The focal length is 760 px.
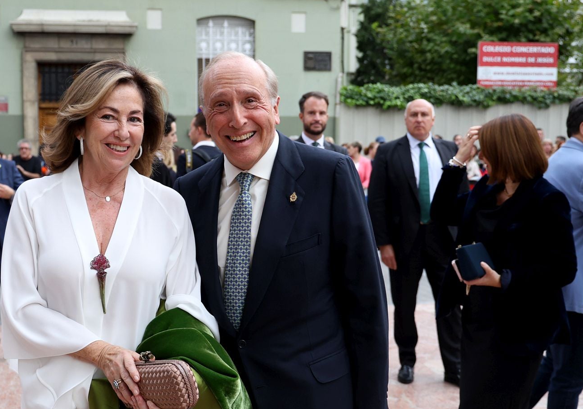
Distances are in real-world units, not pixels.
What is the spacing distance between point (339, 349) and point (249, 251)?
0.44 m

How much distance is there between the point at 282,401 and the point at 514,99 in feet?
59.1

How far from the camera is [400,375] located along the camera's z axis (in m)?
5.99

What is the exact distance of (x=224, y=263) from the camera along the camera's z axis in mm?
2514

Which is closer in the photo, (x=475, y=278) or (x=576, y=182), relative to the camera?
(x=475, y=278)

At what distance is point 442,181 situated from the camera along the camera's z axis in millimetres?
4094

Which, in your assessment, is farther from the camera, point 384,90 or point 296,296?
point 384,90

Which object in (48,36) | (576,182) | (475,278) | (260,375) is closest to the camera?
(260,375)

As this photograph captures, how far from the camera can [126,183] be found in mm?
2550

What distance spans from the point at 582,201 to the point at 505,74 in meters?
15.9

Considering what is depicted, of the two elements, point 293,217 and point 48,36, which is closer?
point 293,217

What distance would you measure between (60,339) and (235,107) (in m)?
0.91

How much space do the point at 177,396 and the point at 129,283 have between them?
1.41 feet

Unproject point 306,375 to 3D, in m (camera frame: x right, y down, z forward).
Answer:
(0.05, 0.55, 2.42)

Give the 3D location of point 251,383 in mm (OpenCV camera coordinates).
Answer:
(-126, 573, 2414)

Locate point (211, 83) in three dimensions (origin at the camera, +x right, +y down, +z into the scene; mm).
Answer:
(-266, -400, 2533)

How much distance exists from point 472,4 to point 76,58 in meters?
12.1

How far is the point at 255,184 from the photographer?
256 cm

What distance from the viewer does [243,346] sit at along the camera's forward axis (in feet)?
7.99

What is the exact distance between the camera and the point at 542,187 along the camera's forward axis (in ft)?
11.7

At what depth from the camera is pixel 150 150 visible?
2743mm

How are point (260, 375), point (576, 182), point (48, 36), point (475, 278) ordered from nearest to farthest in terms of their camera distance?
1. point (260, 375)
2. point (475, 278)
3. point (576, 182)
4. point (48, 36)

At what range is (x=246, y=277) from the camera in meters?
2.46
